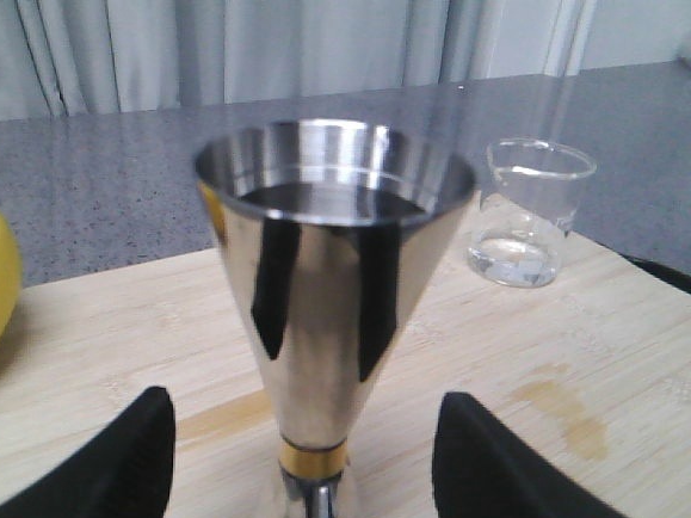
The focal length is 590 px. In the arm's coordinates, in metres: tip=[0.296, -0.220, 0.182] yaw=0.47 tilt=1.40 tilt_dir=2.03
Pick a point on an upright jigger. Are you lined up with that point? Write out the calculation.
Upright jigger: at (327, 324)
Spot straight below the gripper: (305, 449)
Error right in the picture ≈ -0.001 m
Error up in the picture ≈ -0.014 m (as if seen from straight overhead; perspective puts the point's pixel above the landing spot)
Picture right, in the arm's axes = (cos(yaw), sin(yaw)) = (cos(0.47), sin(0.47)) = (0.892, 0.453)
Picture up, in the arm's axes = (-sin(yaw), cos(yaw)) = (-0.453, 0.892)
Move = error right × picture right + error up × picture up = -0.001 × (0.892, 0.453) + (-0.014) × (-0.453, 0.892) = (0.005, -0.013) m
Goal = tip + move = (0.296, -0.220) + (0.005, -0.013) = (0.301, -0.233) m
Length of the move = √(0.005² + (-0.013)²) = 0.014 m
Lined up (within 0.02 m)? 0.014 < 0.02, so yes
